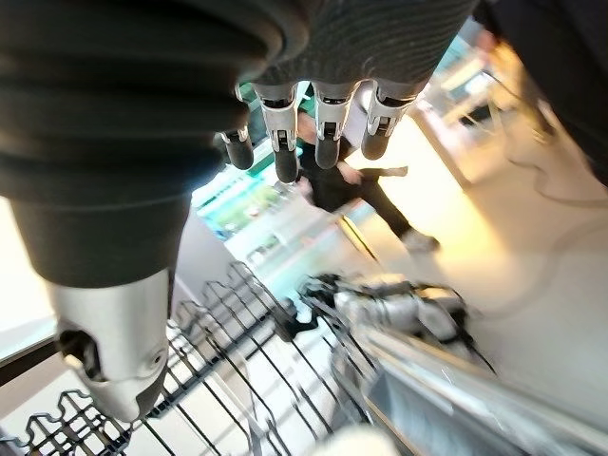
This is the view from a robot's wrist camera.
the surface at x=487, y=328 camera distance: 1028 millimetres
depth diff the surface at x=445, y=260 - the surface at x=87, y=76: 1460 millimetres
camera depth of the surface at x=162, y=237: 79 millimetres
the surface at x=34, y=260 depth (from camera): 74 millimetres
